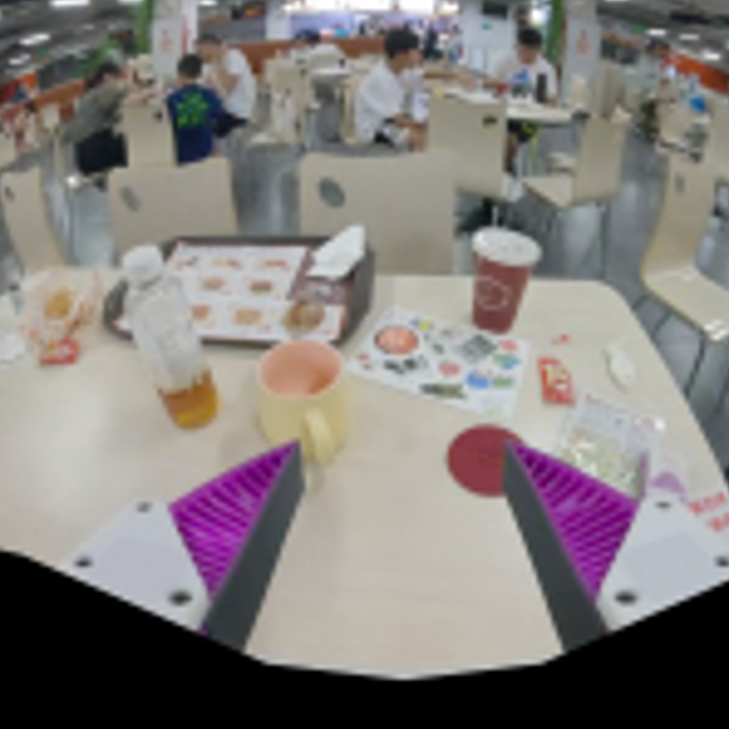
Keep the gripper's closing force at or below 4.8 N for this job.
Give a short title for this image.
Gripper over a cafeteria table
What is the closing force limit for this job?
The closing force limit is 4.8 N.
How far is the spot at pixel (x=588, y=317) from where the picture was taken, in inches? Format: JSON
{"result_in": 23.6}
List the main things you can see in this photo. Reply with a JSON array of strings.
["gripper fingers", "table", "yellow mug", "plastic bottle", "tray", "paper cup", "red round coaster", "sticker sheet", "red packets", "chairs", "people"]
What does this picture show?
A gripper with two purple-ribbed fingers reaches over a pale table holding drinks, a tray and other small items, with people sitting at other tables in a large dining area behind.
